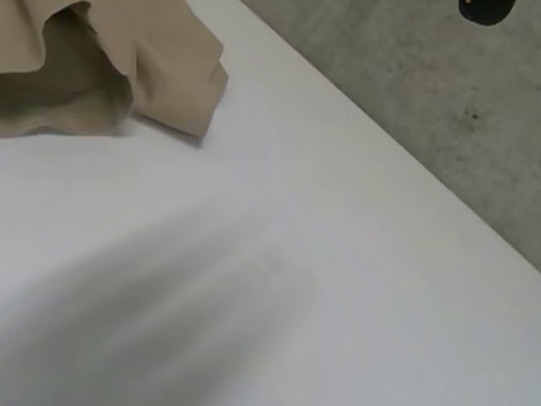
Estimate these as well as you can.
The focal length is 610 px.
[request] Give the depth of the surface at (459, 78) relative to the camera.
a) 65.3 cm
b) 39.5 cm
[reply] a
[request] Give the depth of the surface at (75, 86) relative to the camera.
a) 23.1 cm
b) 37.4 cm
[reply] b
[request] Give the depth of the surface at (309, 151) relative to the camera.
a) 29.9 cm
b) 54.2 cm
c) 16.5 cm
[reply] b
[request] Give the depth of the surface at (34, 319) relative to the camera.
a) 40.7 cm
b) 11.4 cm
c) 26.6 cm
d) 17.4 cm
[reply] c
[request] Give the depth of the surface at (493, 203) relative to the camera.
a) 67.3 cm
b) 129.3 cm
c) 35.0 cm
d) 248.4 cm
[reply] a
